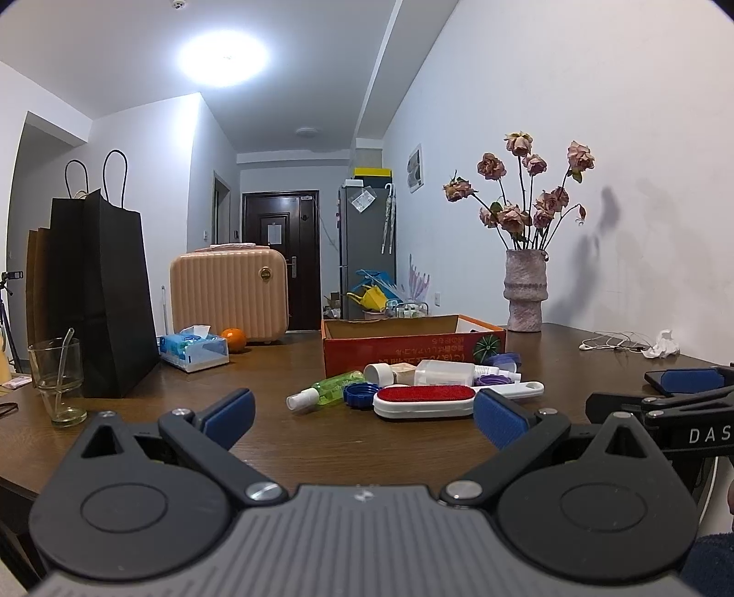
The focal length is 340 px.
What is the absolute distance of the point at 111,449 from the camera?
7.3 cm

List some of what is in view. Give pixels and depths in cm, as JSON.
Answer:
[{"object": "table", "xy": [320, 441], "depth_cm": 34.6}]

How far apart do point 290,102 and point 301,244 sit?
2.290 metres

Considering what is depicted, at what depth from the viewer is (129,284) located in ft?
1.699

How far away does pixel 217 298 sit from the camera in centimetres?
78.9

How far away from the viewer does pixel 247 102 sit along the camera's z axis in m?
2.990

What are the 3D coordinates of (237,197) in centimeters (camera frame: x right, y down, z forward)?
(-188.6, -162.7, 465.0)

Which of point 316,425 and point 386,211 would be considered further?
point 386,211

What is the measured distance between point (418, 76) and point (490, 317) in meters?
2.051

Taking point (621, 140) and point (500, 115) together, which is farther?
point (500, 115)

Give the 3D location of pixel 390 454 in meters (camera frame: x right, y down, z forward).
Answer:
(0.025, 0.146, 0.318)

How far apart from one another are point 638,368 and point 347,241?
3.097 meters

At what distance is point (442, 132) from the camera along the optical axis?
1.989 meters

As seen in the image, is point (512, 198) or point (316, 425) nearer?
point (316, 425)

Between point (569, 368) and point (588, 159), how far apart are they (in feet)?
1.767

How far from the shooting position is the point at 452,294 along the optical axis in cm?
206.7

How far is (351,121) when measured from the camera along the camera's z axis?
371.0 centimetres

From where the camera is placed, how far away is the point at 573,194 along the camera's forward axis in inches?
36.20
